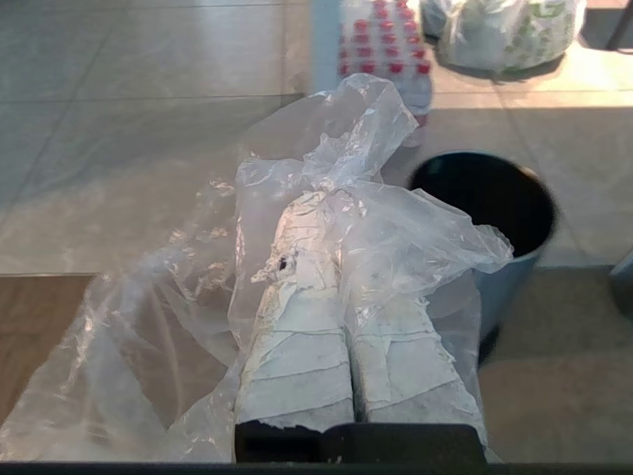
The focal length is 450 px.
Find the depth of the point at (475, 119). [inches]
48.1 in
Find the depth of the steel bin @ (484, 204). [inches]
28.0 in
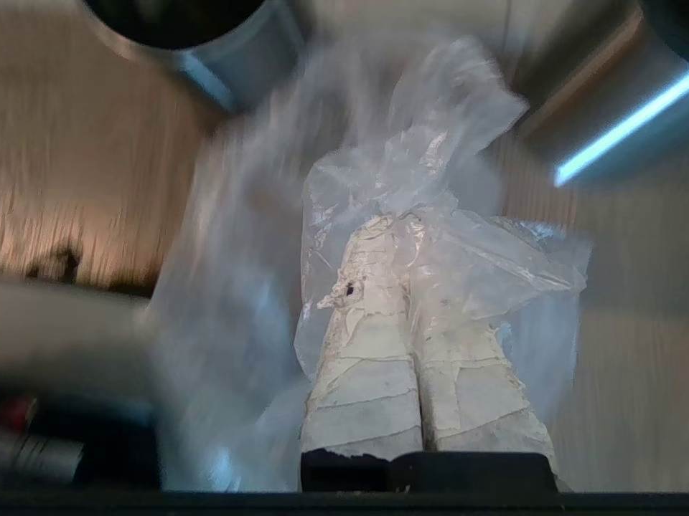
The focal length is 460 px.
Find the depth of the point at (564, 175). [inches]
24.6 in
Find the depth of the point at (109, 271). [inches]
27.2 in
